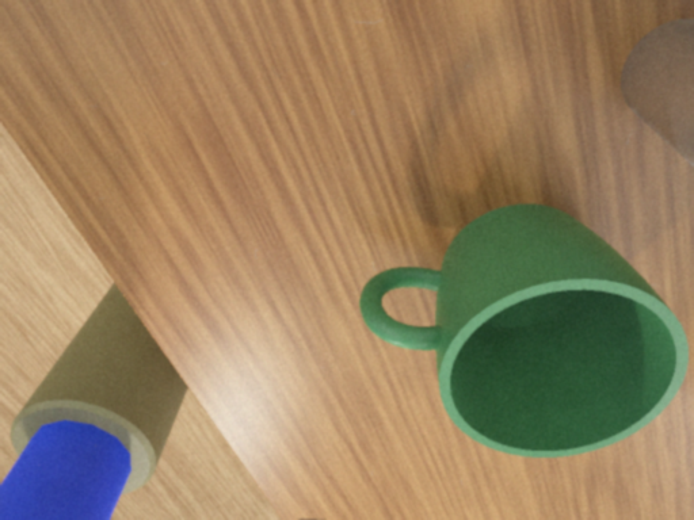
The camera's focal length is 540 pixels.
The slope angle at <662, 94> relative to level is 87°.
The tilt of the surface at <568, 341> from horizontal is 81°.
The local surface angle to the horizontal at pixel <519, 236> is 84°.
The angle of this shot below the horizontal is 58°.
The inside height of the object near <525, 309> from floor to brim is 7 centimetres.
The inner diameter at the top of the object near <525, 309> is 8 centimetres.
